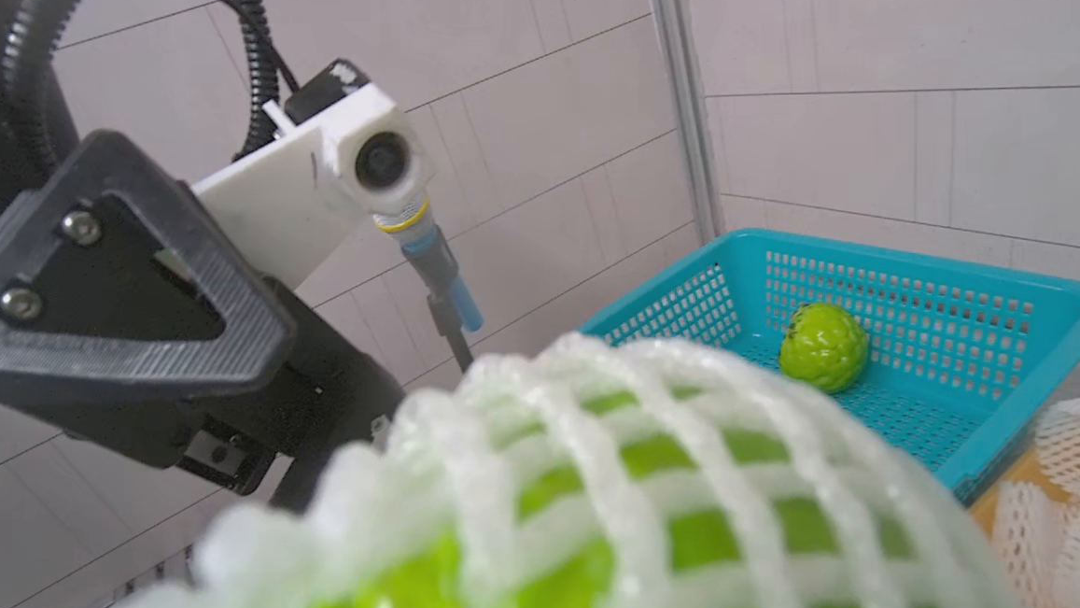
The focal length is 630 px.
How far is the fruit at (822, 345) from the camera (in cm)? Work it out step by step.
True span: about 7.0 cm
Edge pixels: (788, 331), (865, 362)
Apparent span = sqrt((865 - 788)^2 + (362 - 331)^2) = 83 px
Depth = focal length * true span / apparent span = 630 * 7.0 / 83 = 53.1 cm
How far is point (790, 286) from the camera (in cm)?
63.8
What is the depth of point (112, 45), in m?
0.539
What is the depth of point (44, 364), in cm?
13.1
